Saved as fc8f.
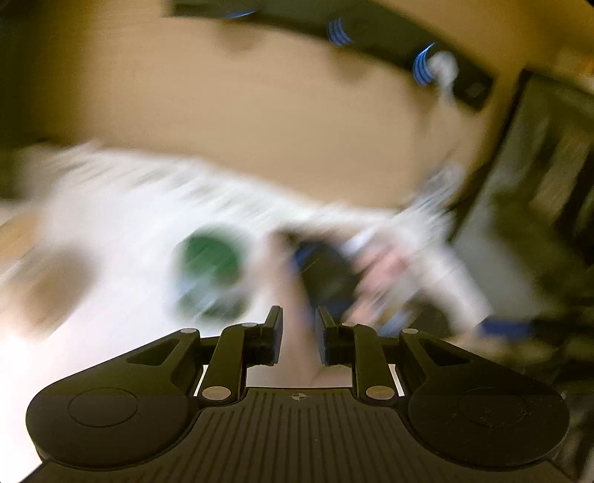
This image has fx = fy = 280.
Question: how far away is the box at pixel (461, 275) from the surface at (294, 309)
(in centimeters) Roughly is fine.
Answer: 28 cm

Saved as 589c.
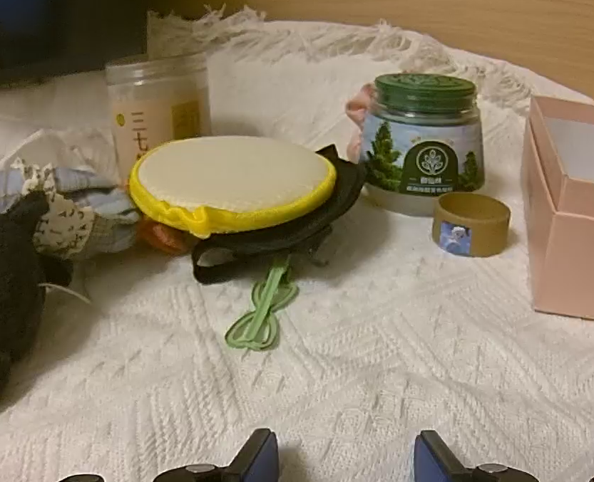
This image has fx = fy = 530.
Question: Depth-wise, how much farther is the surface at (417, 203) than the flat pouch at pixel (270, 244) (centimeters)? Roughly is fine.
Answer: 7 cm

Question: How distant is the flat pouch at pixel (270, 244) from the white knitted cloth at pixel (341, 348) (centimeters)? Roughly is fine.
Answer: 6 cm

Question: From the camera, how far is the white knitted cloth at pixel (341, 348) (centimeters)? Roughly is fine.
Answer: 21 cm

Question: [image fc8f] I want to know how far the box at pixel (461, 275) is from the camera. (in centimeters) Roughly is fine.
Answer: 37 cm

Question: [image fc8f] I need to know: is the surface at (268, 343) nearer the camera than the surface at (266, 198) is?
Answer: yes

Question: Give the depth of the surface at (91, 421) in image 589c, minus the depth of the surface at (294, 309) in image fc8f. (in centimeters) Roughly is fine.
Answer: -7 cm

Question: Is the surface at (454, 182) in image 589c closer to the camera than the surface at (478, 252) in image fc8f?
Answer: yes

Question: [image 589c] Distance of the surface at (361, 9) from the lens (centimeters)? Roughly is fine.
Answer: 48 cm

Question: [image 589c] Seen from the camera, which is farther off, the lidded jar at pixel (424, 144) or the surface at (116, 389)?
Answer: the lidded jar at pixel (424, 144)

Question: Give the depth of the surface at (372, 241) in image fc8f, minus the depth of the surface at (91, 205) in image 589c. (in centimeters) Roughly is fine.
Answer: 10 cm

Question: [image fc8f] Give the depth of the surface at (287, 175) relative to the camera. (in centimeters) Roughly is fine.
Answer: 40 cm

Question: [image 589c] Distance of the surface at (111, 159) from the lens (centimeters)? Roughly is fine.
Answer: 43 cm

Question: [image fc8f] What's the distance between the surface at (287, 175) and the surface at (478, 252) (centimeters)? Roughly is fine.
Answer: 33 cm

